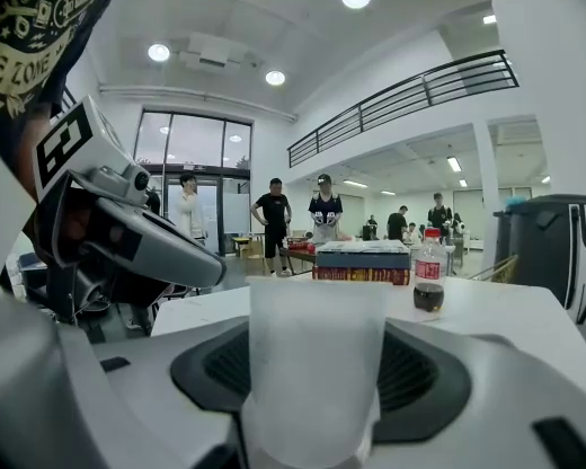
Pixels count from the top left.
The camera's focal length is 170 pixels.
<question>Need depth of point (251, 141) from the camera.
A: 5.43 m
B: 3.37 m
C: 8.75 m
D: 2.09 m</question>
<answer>A: 5.43 m</answer>
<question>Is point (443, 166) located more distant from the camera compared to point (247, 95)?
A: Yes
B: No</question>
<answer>B: No</answer>
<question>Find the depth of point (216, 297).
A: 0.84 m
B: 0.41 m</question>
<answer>B: 0.41 m</answer>
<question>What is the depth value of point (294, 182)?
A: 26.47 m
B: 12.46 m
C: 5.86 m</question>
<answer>C: 5.86 m</answer>
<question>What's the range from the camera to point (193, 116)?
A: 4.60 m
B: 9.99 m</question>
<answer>A: 4.60 m</answer>
